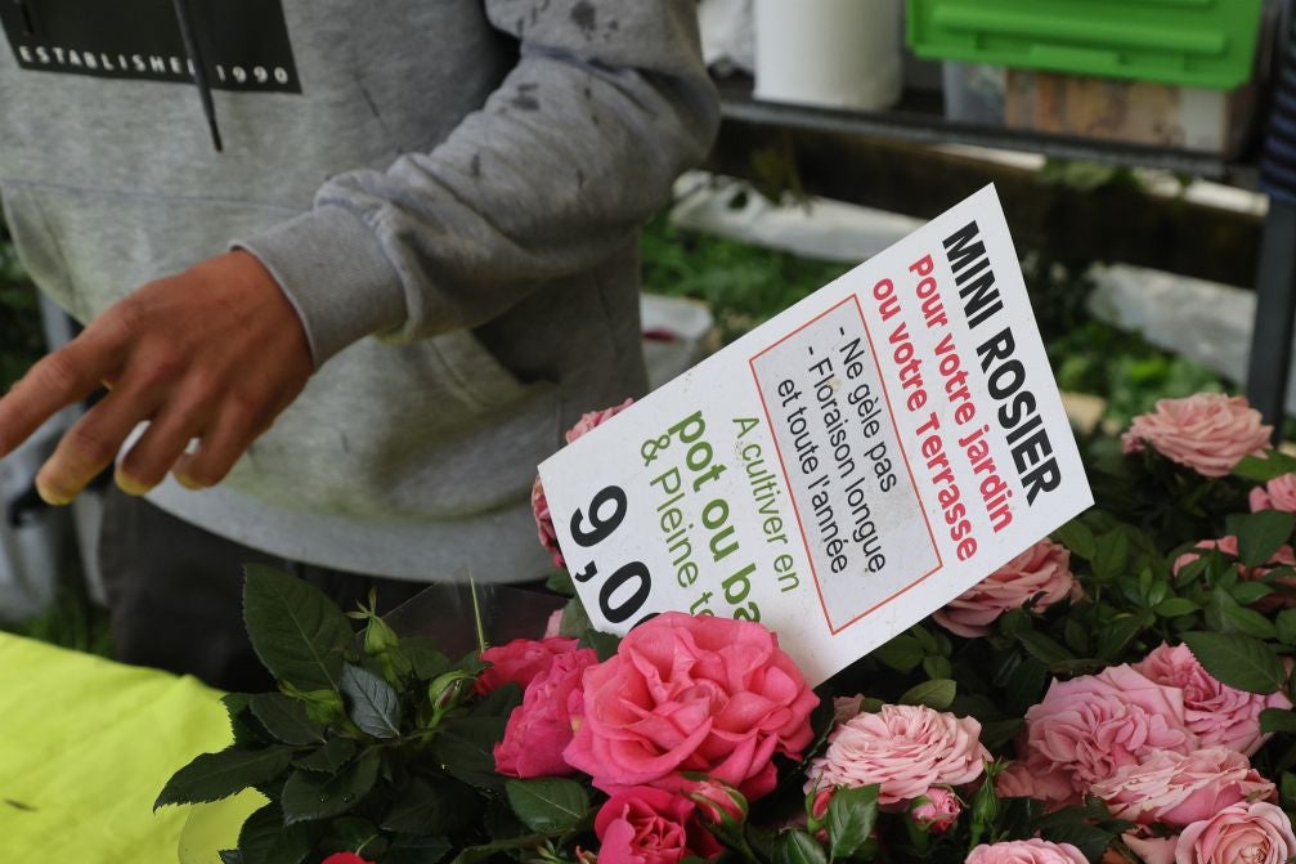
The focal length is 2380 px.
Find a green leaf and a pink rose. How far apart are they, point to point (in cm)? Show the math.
Green leaf: pixel (223, 775), depth ~ 69.4 cm
Pink rose: pixel (691, 707), depth ~ 66.1 cm
Difference in the image plane ~ 14.1 cm
Depth difference = 69.4 - 66.1 = 3.3 cm
Straight-line distance = sqrt(difference in the image plane**2 + depth difference**2) = sqrt(14.1**2 + 3.3**2) = 14.5 cm
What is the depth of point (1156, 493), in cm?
90.6
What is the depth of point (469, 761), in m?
0.705
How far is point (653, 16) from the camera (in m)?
1.030
